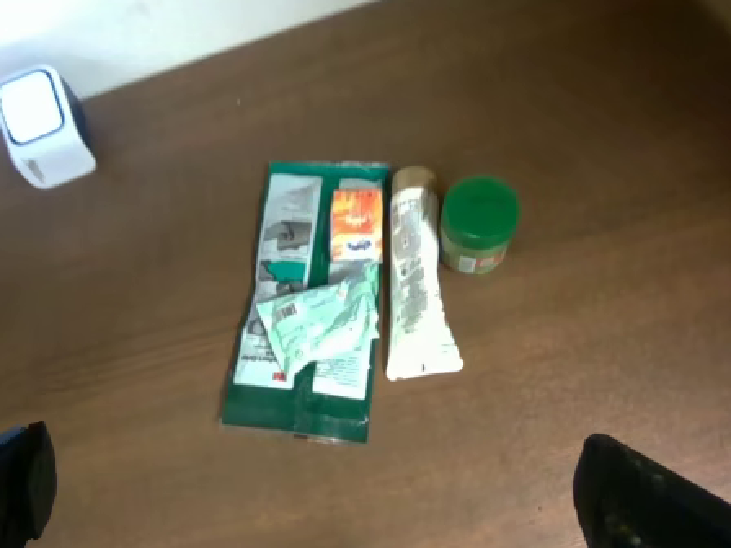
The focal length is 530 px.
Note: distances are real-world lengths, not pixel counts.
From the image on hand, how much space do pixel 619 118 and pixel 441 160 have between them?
0.199 m

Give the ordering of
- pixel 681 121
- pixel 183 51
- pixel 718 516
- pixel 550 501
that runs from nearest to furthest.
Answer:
pixel 718 516, pixel 550 501, pixel 681 121, pixel 183 51

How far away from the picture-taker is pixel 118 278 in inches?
22.93

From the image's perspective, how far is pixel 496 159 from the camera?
0.609 m

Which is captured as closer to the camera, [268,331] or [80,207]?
[268,331]

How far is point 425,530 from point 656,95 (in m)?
0.527

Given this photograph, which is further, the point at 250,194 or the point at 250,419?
the point at 250,194

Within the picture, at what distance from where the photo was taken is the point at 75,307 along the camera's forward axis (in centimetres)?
57.0

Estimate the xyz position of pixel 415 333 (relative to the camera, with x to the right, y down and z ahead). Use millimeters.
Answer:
(44, 55, 496)

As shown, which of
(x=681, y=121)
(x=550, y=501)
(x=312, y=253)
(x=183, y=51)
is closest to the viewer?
(x=550, y=501)

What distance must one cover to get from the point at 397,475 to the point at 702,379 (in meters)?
0.280

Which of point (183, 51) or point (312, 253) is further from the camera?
point (183, 51)

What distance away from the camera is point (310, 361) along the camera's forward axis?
494 millimetres

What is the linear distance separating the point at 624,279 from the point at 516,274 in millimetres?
99

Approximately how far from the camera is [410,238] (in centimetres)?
52.3

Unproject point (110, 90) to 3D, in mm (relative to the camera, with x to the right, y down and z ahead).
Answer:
(-360, -259, 705)

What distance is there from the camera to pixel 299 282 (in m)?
0.544

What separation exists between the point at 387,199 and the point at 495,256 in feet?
0.458

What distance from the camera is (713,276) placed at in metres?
0.537

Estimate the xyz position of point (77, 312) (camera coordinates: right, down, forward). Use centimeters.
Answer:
(-32.8, 4.4, 56.8)

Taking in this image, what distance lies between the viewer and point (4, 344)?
557 millimetres

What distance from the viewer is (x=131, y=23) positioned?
2.077ft

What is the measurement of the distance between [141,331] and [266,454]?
194 millimetres
